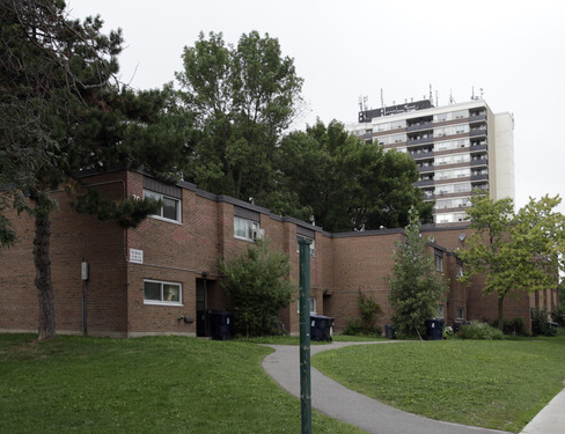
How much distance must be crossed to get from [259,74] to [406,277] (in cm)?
1839

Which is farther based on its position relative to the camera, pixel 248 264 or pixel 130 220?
pixel 248 264

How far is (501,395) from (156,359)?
7.37m

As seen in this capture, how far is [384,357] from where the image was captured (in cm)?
1683

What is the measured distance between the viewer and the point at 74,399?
385 inches

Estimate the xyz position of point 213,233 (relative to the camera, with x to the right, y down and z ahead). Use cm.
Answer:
(-272, 64, 2387)

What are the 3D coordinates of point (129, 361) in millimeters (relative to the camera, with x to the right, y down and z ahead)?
(-3447, 3249, 13496)

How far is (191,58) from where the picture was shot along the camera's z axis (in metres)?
42.3

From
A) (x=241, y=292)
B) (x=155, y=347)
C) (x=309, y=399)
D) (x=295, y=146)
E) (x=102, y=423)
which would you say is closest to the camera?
(x=309, y=399)

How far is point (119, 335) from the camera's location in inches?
722

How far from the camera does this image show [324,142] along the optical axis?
51294mm

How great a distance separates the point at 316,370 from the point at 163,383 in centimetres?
464

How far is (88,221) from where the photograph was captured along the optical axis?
63.7ft

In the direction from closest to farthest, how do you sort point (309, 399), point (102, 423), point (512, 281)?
point (309, 399)
point (102, 423)
point (512, 281)

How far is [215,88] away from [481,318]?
26.2 m

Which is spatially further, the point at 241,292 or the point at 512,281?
the point at 512,281

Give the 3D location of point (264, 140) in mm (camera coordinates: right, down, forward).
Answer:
(-1256, -5307, 42212)

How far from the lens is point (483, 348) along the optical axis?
21.5 m

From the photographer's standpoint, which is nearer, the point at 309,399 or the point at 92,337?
the point at 309,399

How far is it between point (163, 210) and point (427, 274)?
15732 millimetres

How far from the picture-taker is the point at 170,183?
63.4ft

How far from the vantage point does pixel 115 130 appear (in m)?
15.2

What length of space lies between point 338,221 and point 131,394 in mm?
40339
